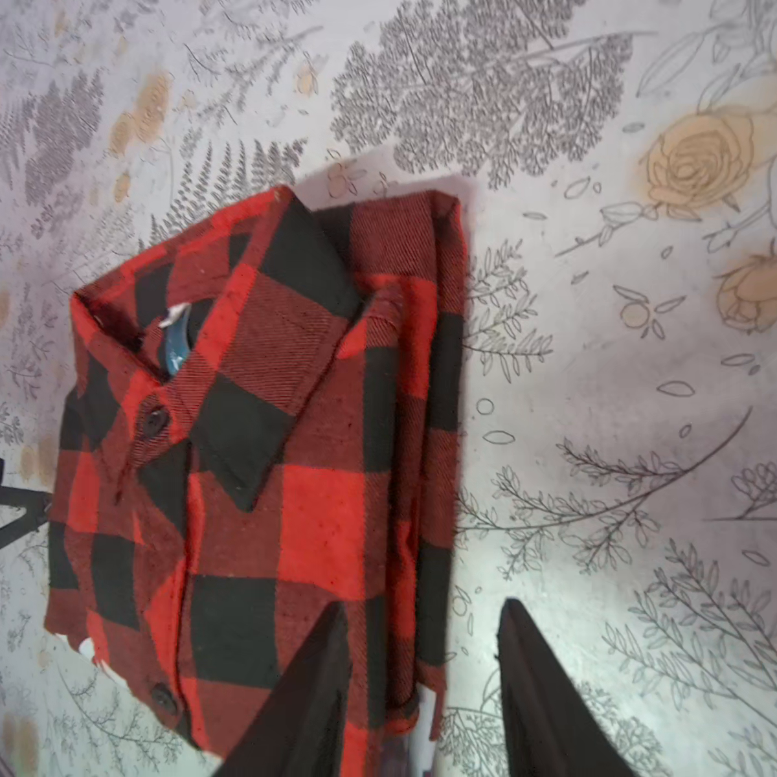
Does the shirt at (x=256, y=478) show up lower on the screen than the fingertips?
No.
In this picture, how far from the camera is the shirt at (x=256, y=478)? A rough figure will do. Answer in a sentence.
Relative to the camera, the shirt sits at a depth of 16 cm.
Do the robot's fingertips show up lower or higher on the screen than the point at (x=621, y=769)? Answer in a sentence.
In the photo, the robot's fingertips appear higher than the point at (x=621, y=769).
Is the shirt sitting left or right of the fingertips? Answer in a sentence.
The lateral correction needed for the shirt is to the left.
